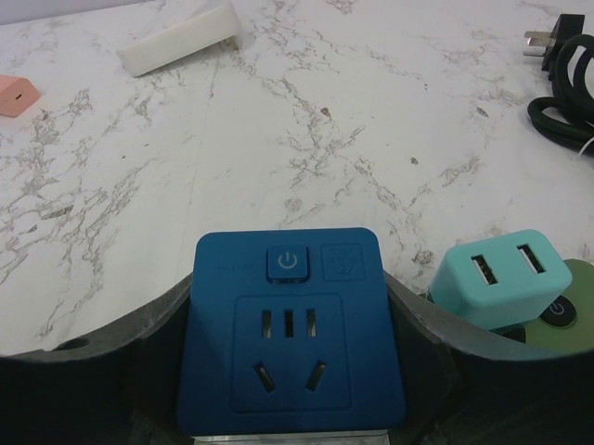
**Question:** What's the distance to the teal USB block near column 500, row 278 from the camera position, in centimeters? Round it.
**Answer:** 13 centimeters

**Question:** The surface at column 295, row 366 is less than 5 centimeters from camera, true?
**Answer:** Nope

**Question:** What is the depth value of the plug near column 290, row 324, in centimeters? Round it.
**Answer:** 10 centimeters

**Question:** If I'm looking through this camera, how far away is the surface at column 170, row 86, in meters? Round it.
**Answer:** 0.38 meters

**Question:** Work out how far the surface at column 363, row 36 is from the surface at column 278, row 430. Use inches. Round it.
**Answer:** 16 inches

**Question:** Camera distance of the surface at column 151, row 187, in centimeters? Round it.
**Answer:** 30 centimeters

